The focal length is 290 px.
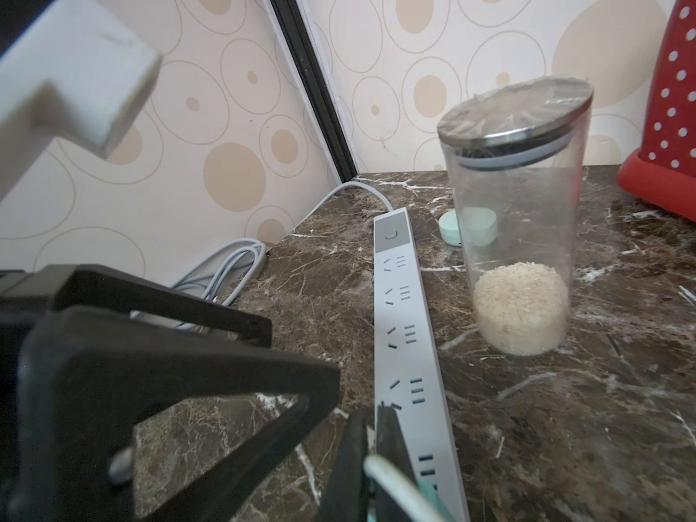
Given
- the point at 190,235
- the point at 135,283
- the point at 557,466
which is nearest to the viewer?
the point at 135,283

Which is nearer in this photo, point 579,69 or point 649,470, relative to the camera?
point 649,470

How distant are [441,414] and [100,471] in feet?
0.50

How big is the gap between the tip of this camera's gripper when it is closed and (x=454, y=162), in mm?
118

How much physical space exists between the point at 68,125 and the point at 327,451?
0.688 ft

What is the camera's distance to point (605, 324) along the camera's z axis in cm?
19.2

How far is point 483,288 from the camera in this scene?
0.606ft

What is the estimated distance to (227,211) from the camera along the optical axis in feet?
1.66

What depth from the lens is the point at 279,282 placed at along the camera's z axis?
399mm

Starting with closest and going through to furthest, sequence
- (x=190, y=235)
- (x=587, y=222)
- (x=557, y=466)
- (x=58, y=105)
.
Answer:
(x=58, y=105)
(x=557, y=466)
(x=587, y=222)
(x=190, y=235)

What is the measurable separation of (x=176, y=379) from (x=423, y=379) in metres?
0.15

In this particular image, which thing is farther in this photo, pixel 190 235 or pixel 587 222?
pixel 190 235

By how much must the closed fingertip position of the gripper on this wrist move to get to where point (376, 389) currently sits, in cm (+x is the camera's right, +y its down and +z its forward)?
(1.0, 2.9, 9.7)

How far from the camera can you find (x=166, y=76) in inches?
16.63

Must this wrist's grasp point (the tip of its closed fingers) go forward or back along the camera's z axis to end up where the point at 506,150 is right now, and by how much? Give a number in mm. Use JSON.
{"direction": "forward", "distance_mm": 27}

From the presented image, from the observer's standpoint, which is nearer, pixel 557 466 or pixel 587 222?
pixel 557 466

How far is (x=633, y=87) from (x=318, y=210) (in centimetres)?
45.5

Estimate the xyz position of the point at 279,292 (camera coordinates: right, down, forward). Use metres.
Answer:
(-0.085, 0.038, 0.380)

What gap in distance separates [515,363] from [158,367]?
8.38 inches

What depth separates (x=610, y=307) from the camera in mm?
199

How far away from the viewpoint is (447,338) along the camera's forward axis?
0.23 metres

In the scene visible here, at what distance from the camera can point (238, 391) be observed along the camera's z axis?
3.10 inches

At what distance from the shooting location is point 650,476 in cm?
13.2

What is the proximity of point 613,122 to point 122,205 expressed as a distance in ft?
2.09

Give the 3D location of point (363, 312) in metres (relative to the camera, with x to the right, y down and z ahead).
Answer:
(0.017, 0.048, 0.295)

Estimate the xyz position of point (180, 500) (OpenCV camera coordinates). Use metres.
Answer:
(-0.044, 0.059, 0.081)

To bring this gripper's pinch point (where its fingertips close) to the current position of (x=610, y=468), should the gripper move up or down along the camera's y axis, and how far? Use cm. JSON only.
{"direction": "down", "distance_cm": 5.0}
